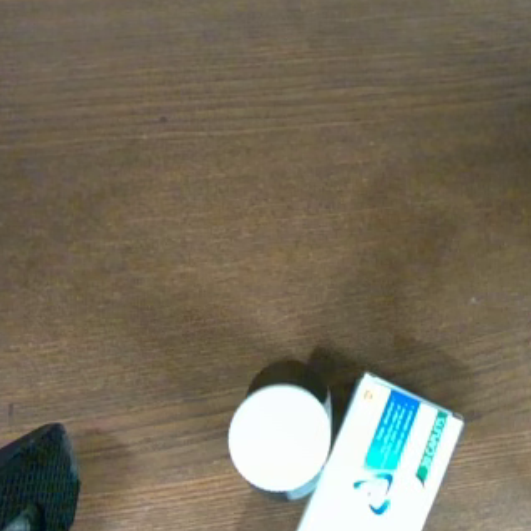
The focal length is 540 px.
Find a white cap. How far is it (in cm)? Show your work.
Position in the image: (279, 426)
Edges: (280, 384), (280, 491)
Size in pixels = 491 - 384 = 107 px
Real size ≈ 3.0 cm
Depth = focal length · real size / size in pixels = 540 · 3.0 / 107 = 15.1 cm
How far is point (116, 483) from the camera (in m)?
0.254
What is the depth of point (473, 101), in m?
0.320
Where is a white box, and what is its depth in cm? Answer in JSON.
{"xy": [383, 473], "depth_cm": 23.2}
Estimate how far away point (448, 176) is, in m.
0.306
